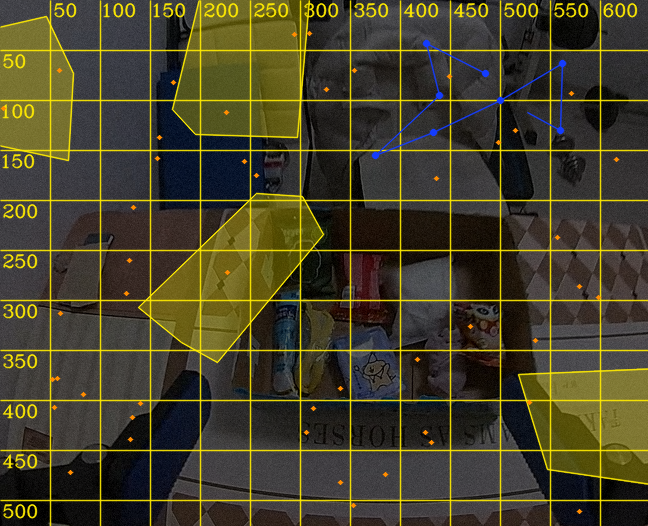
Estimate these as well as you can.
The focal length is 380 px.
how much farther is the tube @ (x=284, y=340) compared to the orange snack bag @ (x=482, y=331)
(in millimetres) 71 millimeters
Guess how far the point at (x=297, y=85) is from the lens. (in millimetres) 1012 millimeters
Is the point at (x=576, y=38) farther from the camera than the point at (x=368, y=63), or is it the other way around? the point at (x=576, y=38)
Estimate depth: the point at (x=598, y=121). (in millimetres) 1711 millimeters
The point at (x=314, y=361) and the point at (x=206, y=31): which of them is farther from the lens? the point at (x=206, y=31)
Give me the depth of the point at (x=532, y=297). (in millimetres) 517 millimeters
